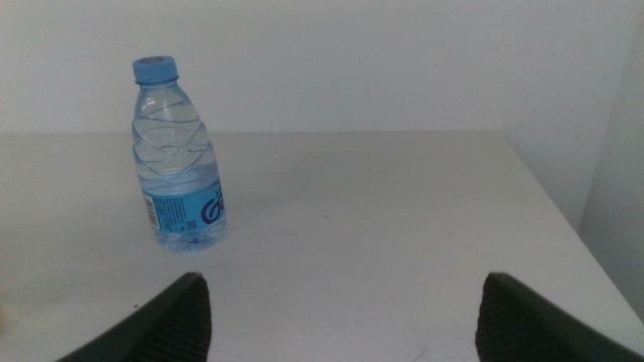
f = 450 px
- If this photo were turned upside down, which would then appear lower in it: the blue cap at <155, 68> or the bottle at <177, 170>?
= the blue cap
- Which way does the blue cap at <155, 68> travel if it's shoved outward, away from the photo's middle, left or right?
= left
